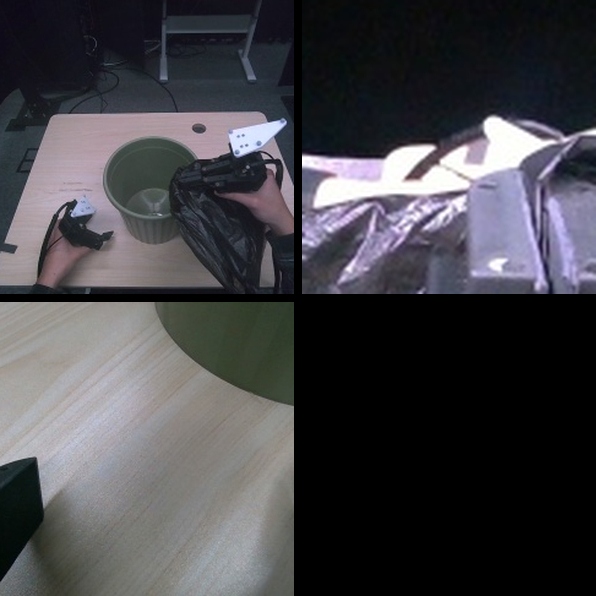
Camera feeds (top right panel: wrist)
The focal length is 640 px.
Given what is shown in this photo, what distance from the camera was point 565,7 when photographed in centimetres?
120.8

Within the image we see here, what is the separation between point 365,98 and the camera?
4.402ft

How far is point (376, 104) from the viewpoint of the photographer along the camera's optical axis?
134.8cm

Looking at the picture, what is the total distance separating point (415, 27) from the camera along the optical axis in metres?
1.253

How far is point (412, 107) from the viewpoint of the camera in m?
1.345

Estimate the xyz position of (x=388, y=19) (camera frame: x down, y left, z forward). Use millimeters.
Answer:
(-245, 115, 1247)

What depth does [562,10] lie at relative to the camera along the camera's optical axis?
121.3cm

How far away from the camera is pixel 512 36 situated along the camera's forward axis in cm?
124.9

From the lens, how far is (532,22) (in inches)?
48.38

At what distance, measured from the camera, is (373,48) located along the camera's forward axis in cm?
128.1
